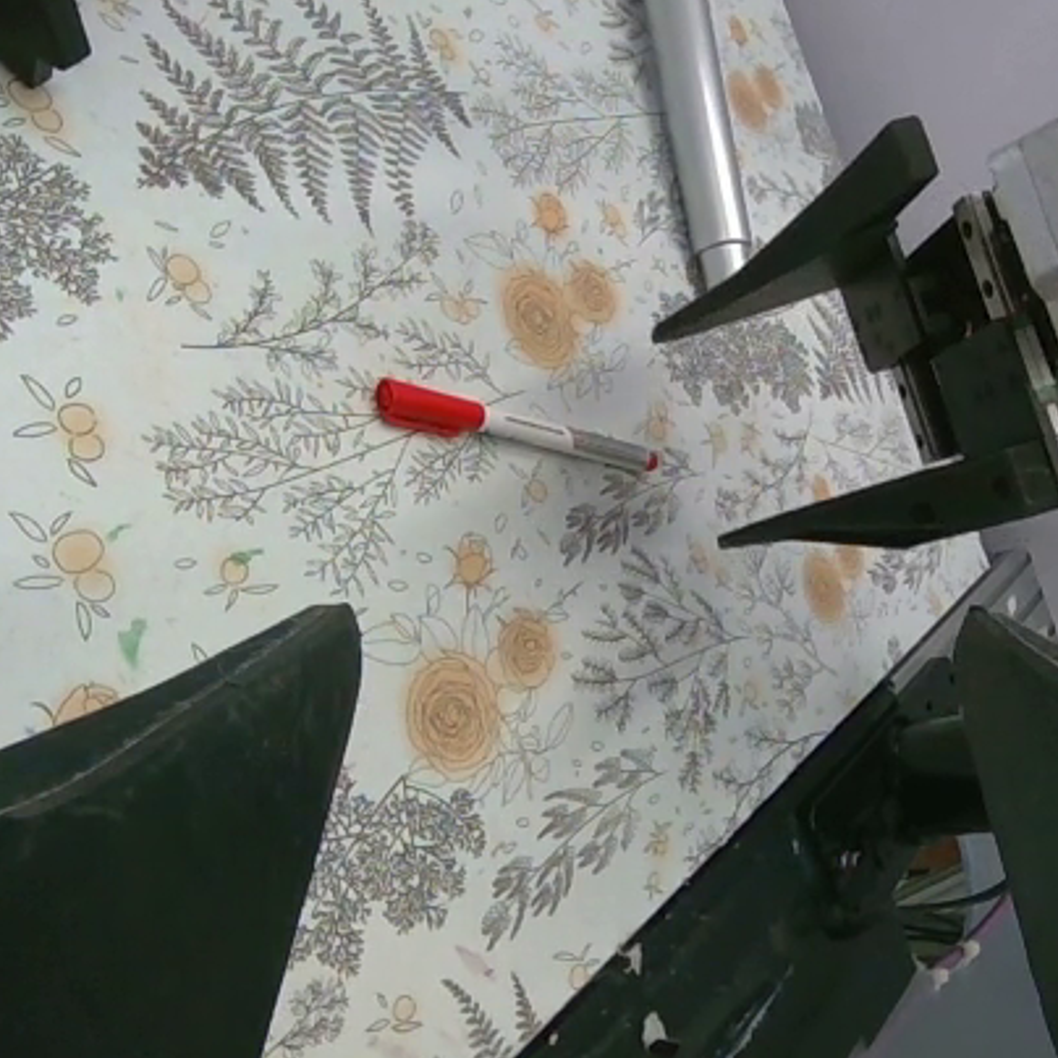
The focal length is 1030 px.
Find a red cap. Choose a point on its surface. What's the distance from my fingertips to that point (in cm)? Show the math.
Where the fingertips would meet: at (658, 634), depth ≈ 14.9 cm
Red cap: at (412, 407), depth ≈ 35.3 cm
Ahead = object depth - fingertip depth = 35.3 - 14.9 = 20.4 cm
Right of the fingertips ≈ -8.7 cm
Down from the fingertips ≈ -5.3 cm
Total distance = √(ahead² + right² + down²) = √(20.4² + (-8.7)² + (-5.3)²) = 22.8 cm
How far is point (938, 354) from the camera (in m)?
0.34
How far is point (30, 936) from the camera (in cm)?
7.5
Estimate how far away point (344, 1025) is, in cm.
28.9
